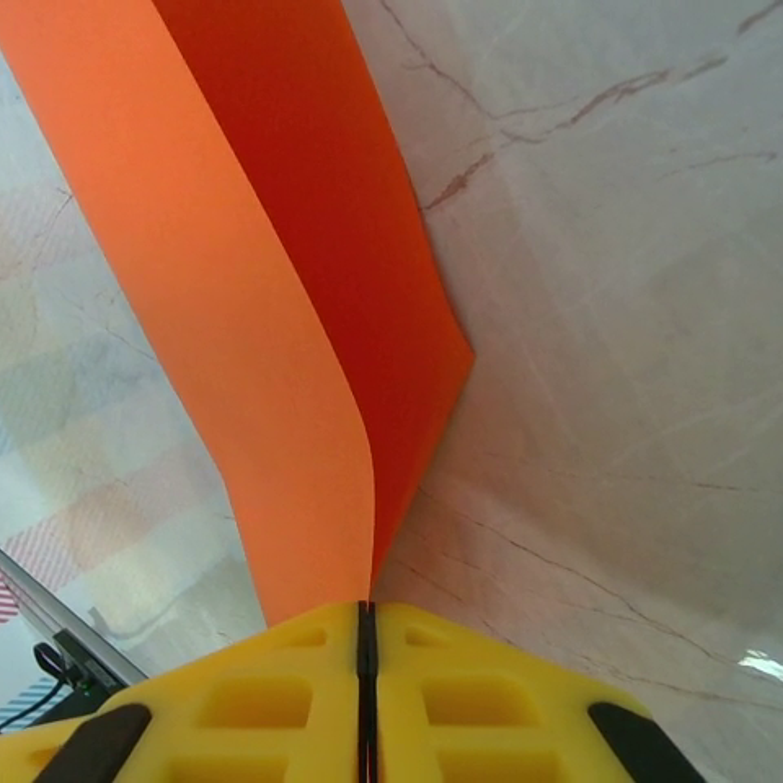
How far above or below the gripper's pointing line does the orange strip seen at 163,194 sit in the in-hand camera? Give it in centimeters. Return JSON. Positive means down.
Answer:
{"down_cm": -5.4}
Tell me how much farther the gripper must advance to line up with the orange strip seen at 163,194. Give it in centimeters. Return JSON.
Answer:
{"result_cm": 4.7}
Find the left/right offset of the orange strip seen at 163,194 relative to the tips of the gripper. Give it in centimeters. Return JSON. Positive means right.
Answer:
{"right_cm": -3.6}
